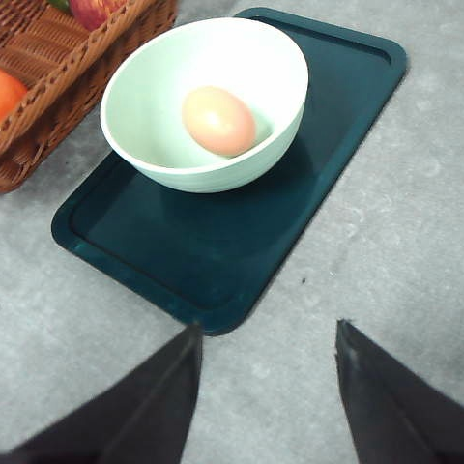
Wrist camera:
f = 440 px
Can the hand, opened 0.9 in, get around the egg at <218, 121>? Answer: nope
